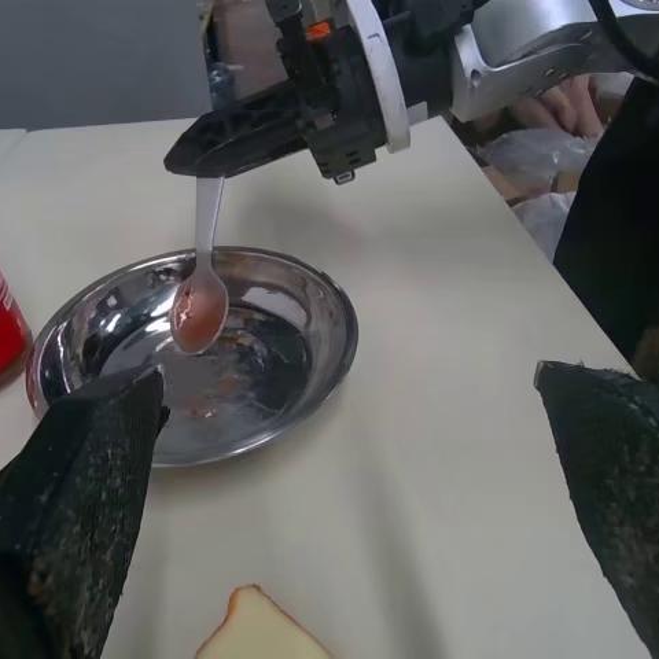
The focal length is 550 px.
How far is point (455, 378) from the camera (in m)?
0.237
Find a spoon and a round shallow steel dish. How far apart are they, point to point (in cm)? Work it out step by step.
Spoon: pixel (201, 305), depth ≈ 25.1 cm
Round shallow steel dish: pixel (283, 353), depth ≈ 24.7 cm
Gap across the image ≈ 4.4 cm
Depth gap = 25.1 − 24.7 = 0.4 cm
Distance = √(gap across the image² + depth gap²) = √(4.4² + 0.4²) = 4.4 cm
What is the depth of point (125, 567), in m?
0.079
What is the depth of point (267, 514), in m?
0.190
